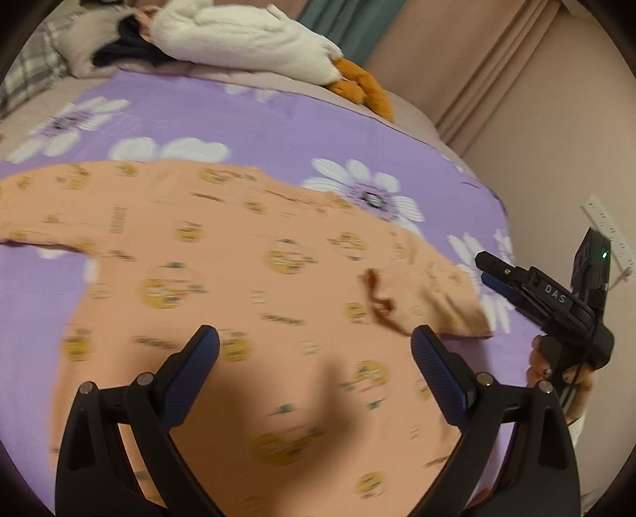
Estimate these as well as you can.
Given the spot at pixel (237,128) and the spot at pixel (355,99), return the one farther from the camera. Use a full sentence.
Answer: Between the spot at pixel (237,128) and the spot at pixel (355,99), the more distant from the lens is the spot at pixel (355,99).
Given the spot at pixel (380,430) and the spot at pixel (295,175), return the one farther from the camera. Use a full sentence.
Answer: Between the spot at pixel (380,430) and the spot at pixel (295,175), the more distant from the lens is the spot at pixel (295,175).
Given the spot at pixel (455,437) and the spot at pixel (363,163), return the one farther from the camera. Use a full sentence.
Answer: Between the spot at pixel (455,437) and the spot at pixel (363,163), the more distant from the lens is the spot at pixel (363,163).
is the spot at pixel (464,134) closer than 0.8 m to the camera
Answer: No.
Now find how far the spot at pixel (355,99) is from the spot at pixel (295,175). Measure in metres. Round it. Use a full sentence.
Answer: The vector from the spot at pixel (295,175) to the spot at pixel (355,99) has a length of 0.48 m.
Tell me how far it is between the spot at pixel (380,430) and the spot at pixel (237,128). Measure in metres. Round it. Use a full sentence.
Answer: distance from the spot at pixel (380,430) to the spot at pixel (237,128) is roughly 0.45 m
